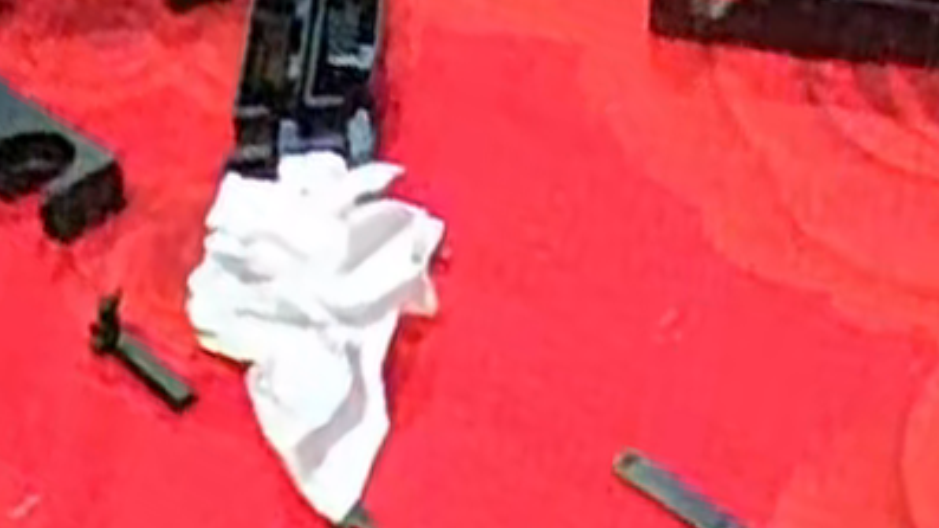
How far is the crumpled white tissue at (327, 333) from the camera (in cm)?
58.1
